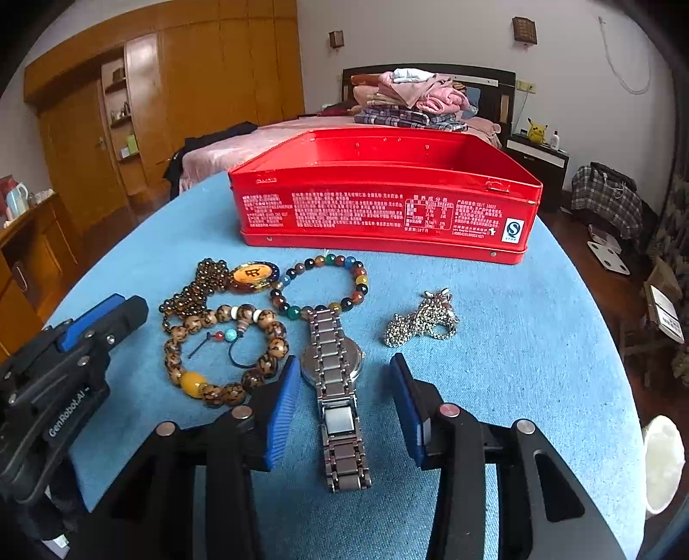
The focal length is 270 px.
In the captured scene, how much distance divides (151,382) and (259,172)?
6.30 inches

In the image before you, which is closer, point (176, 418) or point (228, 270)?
point (176, 418)

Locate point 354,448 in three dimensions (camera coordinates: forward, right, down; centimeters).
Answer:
(9.0, 0.4, 6.0)

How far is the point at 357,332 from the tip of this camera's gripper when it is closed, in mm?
22

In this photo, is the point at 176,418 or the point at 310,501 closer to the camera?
the point at 310,501

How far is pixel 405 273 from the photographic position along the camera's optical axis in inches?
7.10

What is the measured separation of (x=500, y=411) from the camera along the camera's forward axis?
0.330ft

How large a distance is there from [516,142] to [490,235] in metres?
1.90

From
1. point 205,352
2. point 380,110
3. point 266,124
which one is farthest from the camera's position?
point 266,124

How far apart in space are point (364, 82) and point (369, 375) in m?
2.08

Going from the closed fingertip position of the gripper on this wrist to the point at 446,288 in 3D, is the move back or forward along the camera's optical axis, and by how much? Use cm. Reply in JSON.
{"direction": "forward", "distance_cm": 3.1}

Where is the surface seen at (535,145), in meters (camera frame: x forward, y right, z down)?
(1.249, 1.305, -1.017)

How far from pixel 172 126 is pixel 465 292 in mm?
3310

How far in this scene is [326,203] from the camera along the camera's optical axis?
0.18m

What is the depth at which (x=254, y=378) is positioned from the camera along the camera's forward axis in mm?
116

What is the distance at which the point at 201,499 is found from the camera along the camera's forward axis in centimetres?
7.6

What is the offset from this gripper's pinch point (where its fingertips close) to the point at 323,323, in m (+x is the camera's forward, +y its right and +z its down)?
(0.010, -0.012, -0.021)

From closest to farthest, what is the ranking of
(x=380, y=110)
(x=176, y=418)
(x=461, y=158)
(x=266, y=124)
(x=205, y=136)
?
(x=176, y=418), (x=461, y=158), (x=380, y=110), (x=205, y=136), (x=266, y=124)

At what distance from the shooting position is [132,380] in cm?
12.0

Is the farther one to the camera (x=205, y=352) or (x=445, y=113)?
(x=445, y=113)

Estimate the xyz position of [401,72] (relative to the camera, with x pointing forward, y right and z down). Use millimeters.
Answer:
(1009, 299, -1168)

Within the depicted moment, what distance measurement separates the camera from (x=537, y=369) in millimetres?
113

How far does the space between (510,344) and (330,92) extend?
363.8 centimetres

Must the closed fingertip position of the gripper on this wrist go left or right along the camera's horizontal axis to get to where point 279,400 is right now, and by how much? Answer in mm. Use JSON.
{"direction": "left", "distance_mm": 24}

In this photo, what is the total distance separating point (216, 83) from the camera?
2.09m

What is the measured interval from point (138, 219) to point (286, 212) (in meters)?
2.78

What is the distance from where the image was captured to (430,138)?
315mm
